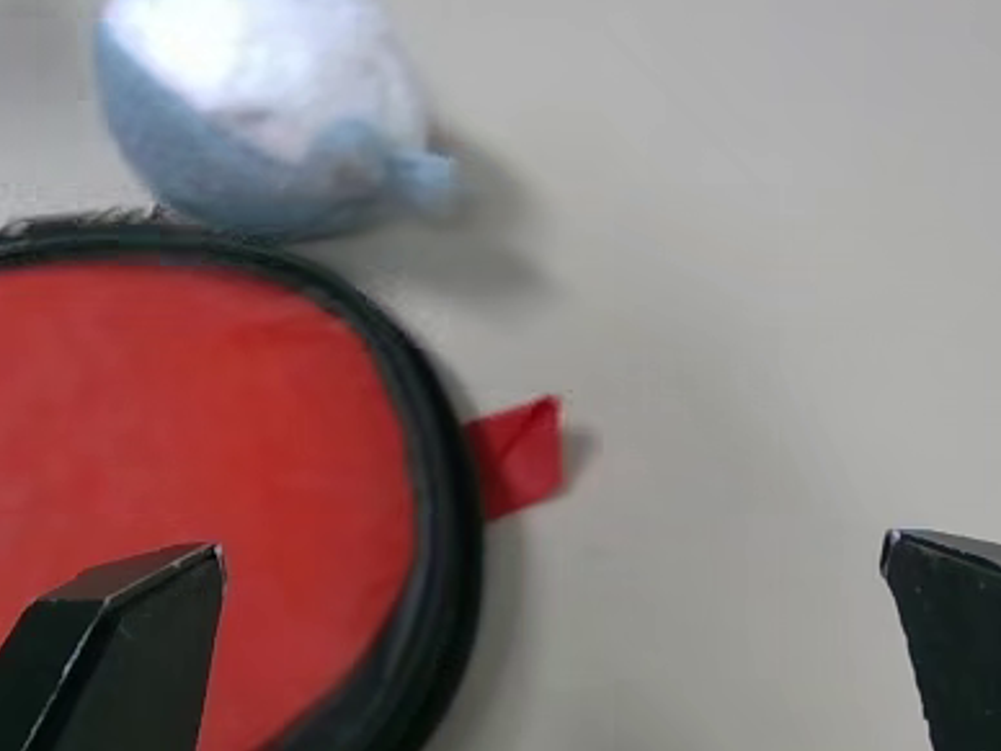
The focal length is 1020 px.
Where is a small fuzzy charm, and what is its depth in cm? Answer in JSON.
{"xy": [261, 99], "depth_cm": 21.0}
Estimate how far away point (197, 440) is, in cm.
20.4
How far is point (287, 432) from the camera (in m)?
0.206
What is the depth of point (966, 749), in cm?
8.6
